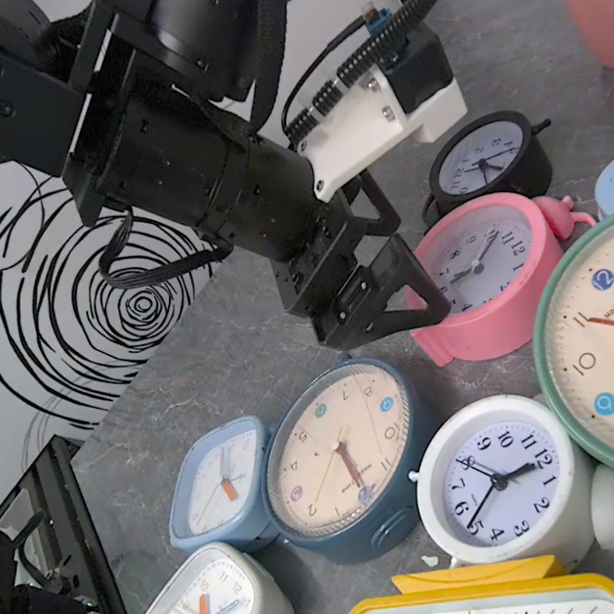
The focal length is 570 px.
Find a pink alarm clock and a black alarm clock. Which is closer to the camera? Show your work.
Pink alarm clock: pixel (493, 249), depth ≈ 38.8 cm
Black alarm clock: pixel (493, 157), depth ≈ 43.6 cm
Comparison: 38.8 < 43.6
Answer: pink alarm clock
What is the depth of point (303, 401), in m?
0.415
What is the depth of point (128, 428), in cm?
61.7
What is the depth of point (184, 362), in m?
0.626
